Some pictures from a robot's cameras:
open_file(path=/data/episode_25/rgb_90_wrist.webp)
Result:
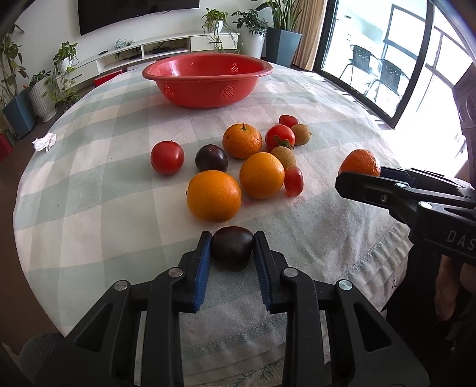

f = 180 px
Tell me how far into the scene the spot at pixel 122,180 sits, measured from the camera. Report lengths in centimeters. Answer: 15.6 centimeters
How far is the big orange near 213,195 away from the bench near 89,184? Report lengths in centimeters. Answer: 14.0 centimeters
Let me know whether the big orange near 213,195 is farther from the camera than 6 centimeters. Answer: Yes
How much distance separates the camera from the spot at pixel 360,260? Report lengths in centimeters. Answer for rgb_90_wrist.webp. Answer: 11.7 centimeters
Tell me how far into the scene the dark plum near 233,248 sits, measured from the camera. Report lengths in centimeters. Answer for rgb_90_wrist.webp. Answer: 10.5 centimeters
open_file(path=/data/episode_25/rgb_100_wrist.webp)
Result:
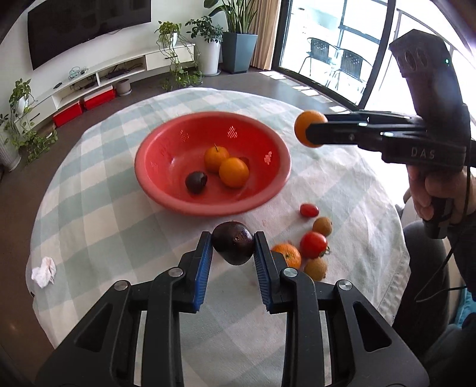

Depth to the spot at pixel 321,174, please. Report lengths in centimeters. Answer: 30.0 centimeters
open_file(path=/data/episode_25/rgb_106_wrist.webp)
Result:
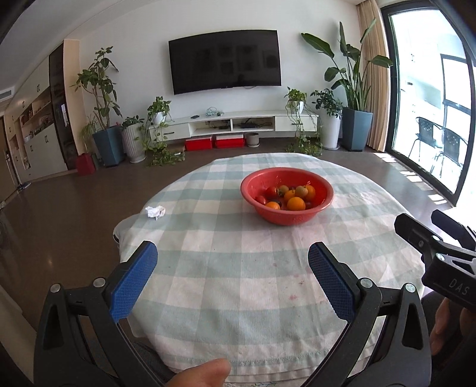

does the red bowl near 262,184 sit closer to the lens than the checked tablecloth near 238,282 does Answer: No
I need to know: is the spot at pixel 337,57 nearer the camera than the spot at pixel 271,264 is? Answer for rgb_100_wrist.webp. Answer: No
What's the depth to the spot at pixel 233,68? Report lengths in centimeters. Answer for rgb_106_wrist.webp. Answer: 185.7 centimeters
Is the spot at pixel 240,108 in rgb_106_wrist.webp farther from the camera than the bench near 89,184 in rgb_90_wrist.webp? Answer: Yes
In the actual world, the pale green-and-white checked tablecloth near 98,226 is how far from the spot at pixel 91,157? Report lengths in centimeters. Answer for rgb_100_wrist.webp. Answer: 17.1 centimeters
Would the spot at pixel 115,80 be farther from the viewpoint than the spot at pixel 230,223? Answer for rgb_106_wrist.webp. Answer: Yes
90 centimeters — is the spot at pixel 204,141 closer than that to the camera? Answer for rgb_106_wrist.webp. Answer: No
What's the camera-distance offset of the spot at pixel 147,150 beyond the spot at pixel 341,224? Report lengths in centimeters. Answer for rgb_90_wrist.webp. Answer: 4.1 centimeters
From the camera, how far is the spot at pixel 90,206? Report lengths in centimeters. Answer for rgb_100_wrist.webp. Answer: 21.9 centimeters
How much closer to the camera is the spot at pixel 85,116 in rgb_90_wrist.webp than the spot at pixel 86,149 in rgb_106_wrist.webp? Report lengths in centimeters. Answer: 194.8 centimeters
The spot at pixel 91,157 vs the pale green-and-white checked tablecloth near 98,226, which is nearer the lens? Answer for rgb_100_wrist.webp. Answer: The pale green-and-white checked tablecloth near 98,226
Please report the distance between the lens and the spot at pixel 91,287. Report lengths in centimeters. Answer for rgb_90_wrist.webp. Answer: 9.3 centimeters
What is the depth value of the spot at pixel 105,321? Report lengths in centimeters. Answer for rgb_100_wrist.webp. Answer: 4.5 centimeters
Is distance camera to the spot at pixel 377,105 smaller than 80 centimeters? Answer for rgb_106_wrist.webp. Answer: No
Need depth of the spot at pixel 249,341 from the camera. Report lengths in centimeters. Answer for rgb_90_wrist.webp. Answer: 8.4 centimeters
